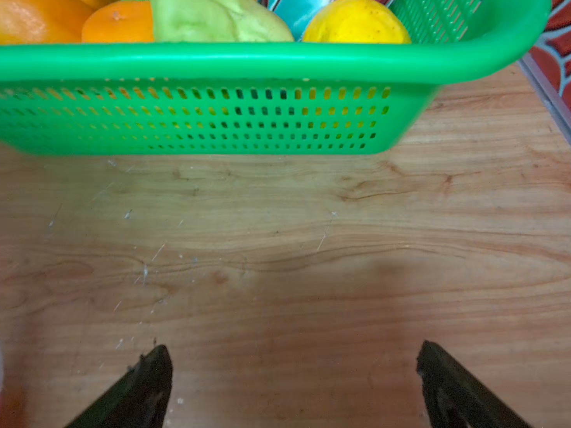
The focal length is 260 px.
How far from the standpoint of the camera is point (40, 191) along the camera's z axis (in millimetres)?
197

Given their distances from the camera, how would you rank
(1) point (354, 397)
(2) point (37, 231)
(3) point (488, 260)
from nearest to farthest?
(1) point (354, 397)
(3) point (488, 260)
(2) point (37, 231)

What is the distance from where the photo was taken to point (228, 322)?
149 mm

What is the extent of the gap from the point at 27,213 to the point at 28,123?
0.06 m

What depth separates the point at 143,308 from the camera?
0.510 feet

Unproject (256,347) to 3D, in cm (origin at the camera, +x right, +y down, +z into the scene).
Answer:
(-1.5, 6.7, 14.3)

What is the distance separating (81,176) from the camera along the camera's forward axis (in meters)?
0.20

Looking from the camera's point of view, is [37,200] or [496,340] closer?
[496,340]

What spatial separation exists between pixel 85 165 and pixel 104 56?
0.12 m

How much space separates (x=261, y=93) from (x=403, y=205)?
0.373ft

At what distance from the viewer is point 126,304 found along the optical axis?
15.7 cm

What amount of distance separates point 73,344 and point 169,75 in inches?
5.66

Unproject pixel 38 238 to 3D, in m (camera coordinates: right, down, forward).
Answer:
(-0.162, 0.015, 0.180)

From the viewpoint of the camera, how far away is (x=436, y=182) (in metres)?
0.18

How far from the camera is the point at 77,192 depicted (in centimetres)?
19.4

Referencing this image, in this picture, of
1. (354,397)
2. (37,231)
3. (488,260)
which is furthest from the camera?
(37,231)

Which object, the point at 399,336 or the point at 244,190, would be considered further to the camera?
the point at 244,190

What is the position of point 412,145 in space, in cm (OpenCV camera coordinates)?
(9.8, -5.0, 19.7)

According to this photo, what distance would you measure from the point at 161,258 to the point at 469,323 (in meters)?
0.18

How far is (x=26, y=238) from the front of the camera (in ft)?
0.59

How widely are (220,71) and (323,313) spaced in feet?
0.41

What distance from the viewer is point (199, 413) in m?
0.13

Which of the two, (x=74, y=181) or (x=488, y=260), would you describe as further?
(x=74, y=181)
